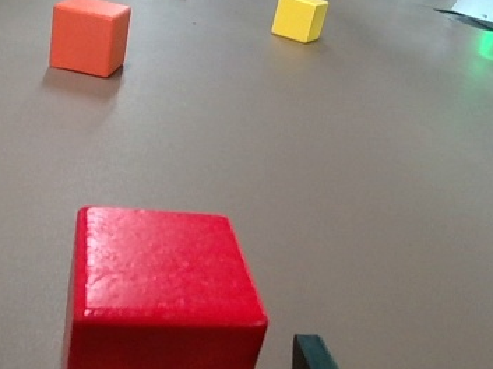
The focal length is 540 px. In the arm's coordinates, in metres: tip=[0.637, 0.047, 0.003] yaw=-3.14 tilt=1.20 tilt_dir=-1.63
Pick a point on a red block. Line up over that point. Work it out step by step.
Red block: at (168, 322)
Going straight down, the gripper lands at: (133, 347)
Offset right in the image: about 0.006 m
Offset up in the image: about -0.021 m (measured parallel to the ground, though from here the point appears above the landing spot)
Image right, in the arm's axes = (cos(yaw), sin(yaw)) = (cos(-3.14), sin(-3.14)) = (-1.000, -0.002)
Image up, in the arm's axes = (-sin(yaw), cos(yaw)) = (0.002, -1.000)
Move = offset right * image right + offset up * image up = 0.006 * (-1.000, -0.002) + (-0.021) * (0.002, -1.000) = (-0.006, 0.021) m
Target = tip + move = (0.637, 0.047) + (-0.006, 0.021) = (0.631, 0.068) m
Length of the move = sqrt((-0.006)^2 + 0.021^2) = 0.022 m
Lined up before the move (within 0.02 m)? 0.022 >= 0.02, so no
